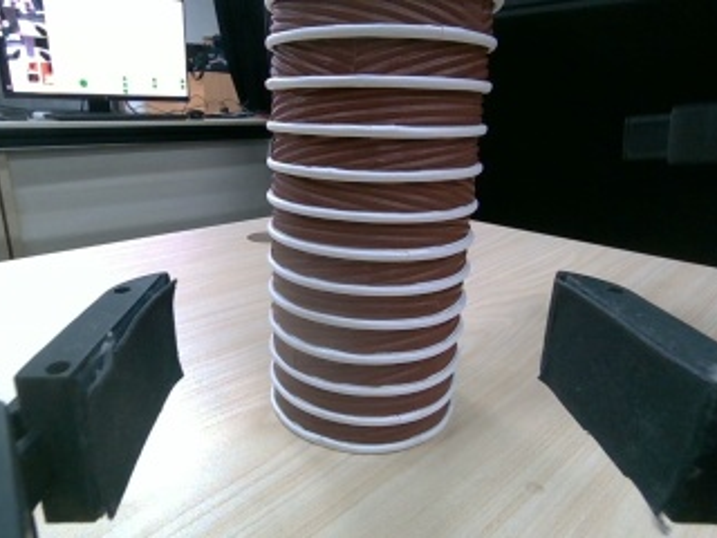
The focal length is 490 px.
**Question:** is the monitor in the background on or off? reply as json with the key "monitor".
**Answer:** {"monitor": "on"}

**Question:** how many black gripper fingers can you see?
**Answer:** there are two black gripper fingers.

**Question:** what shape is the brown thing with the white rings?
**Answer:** it's a cylinder.

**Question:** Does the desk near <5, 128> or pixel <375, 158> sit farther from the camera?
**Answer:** the desk near <5, 128>

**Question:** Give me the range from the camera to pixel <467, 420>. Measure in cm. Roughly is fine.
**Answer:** 23cm

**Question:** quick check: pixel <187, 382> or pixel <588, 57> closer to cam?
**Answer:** pixel <187, 382>

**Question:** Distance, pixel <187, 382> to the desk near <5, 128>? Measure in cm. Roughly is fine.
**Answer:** 118cm

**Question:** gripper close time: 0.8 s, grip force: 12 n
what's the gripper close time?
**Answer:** the gripper close time is 0.8 s.

